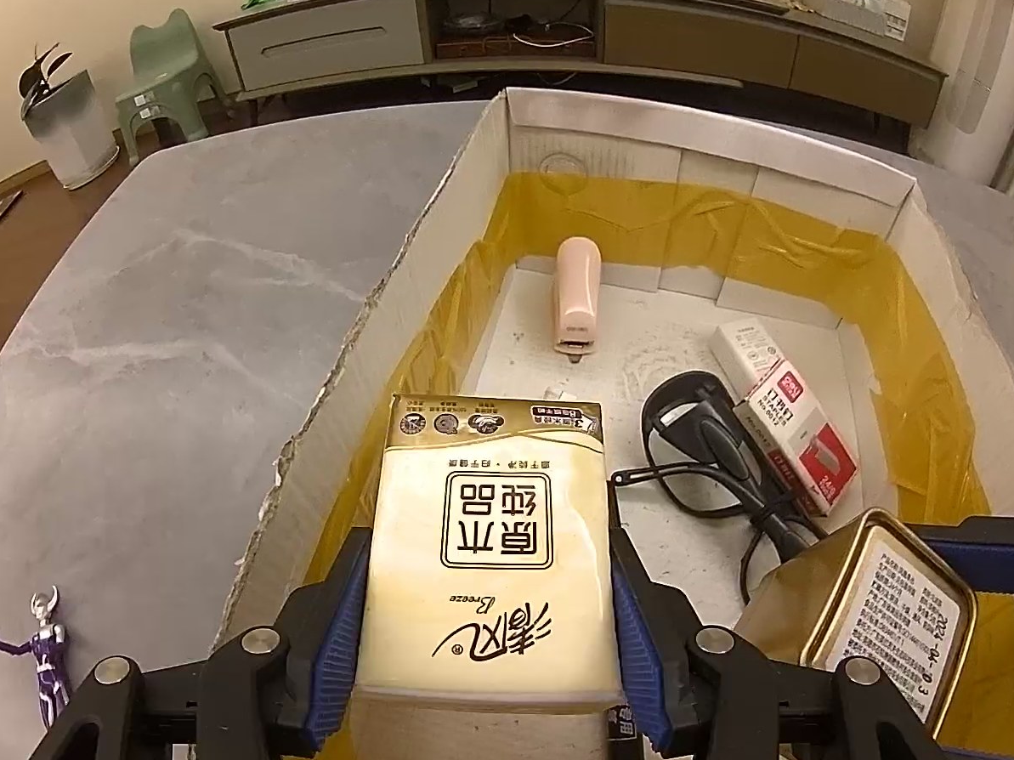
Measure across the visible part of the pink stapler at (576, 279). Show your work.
Real size ≈ 6.2 cm
Edge pixels: (572, 359), (579, 236)
Apparent size = √((579 − 572)² + (359 − 236)²) = 123 px
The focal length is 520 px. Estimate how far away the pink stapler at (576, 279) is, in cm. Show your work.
Distance = focal length × real size ÷ apparent size = 520 × 6.2 ÷ 123 = 26.2 cm
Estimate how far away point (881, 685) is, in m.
0.05
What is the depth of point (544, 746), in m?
0.16
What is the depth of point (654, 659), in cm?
7.4
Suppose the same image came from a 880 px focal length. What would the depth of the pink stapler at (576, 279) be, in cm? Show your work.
Distance = focal length × real size ÷ apparent size = 880 × 6.2 ÷ 123 = 44.4 cm
